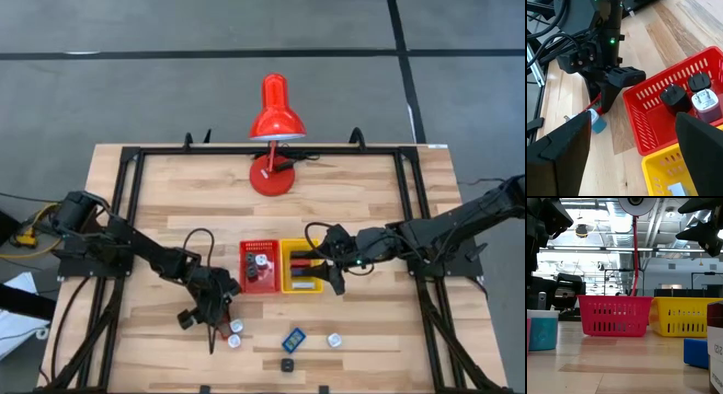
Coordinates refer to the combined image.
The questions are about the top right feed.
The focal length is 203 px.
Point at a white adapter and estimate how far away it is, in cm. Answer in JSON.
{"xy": [703, 103], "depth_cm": 26.2}
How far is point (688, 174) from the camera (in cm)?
25.2
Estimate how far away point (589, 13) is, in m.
0.25
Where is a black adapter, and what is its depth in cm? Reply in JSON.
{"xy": [674, 97], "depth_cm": 28.8}
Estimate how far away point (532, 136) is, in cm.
46.0
